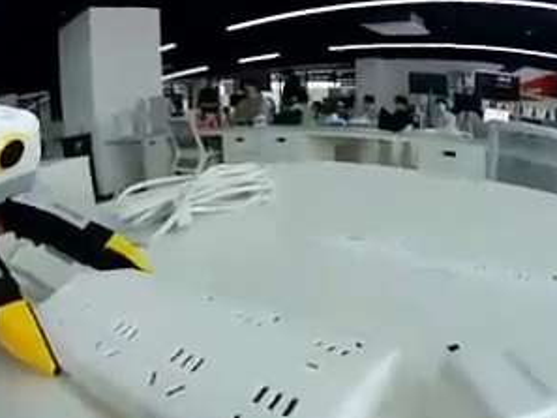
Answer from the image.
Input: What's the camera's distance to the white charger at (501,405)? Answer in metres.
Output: 0.11
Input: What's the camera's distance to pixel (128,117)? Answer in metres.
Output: 4.39
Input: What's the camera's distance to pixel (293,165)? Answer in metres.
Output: 0.93
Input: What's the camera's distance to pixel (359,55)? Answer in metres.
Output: 5.25
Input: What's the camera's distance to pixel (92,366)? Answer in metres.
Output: 0.16
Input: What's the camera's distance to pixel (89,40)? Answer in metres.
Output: 4.00
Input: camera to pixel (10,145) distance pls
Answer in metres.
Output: 0.21
